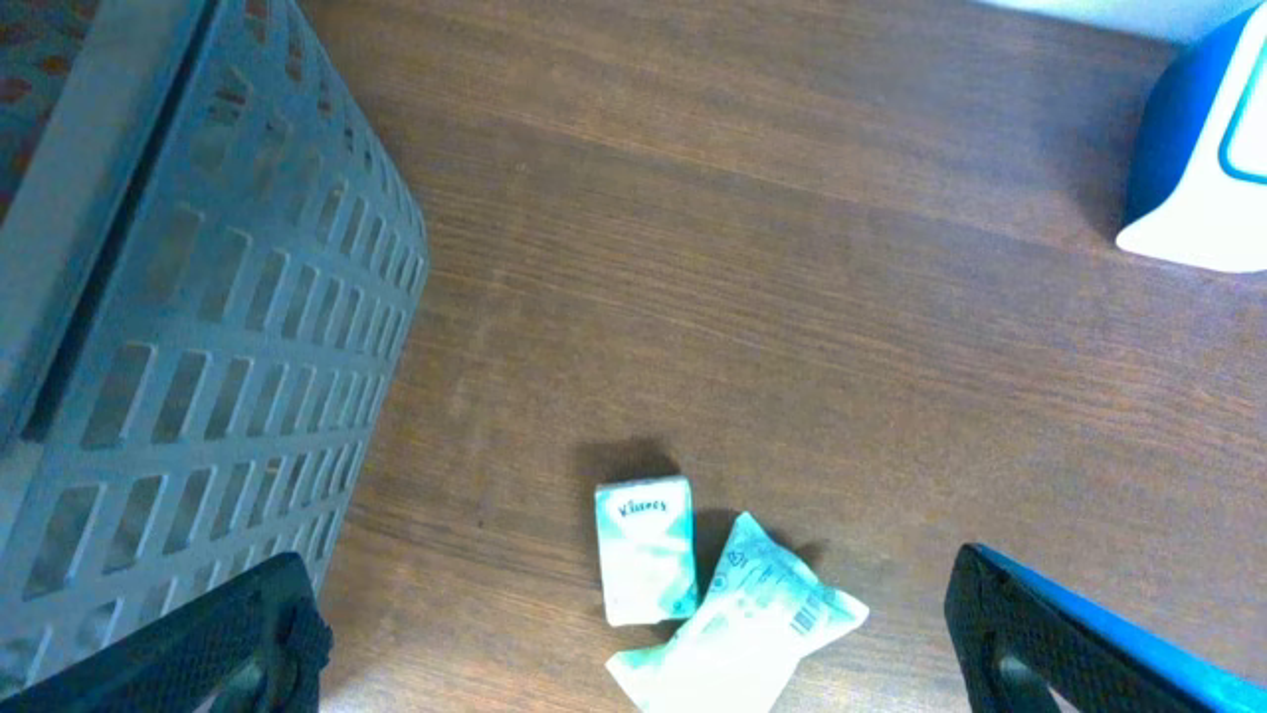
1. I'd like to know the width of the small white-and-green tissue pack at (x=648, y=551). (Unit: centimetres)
5.3 cm
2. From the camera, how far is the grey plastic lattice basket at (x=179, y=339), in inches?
7.0 in
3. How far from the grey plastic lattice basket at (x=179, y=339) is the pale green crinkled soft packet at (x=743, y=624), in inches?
11.7 in
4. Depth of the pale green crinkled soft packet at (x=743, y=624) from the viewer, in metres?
0.351 m
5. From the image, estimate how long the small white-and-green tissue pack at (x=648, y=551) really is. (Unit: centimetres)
7.7 cm
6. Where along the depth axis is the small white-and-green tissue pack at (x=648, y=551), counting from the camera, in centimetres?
34.9 cm
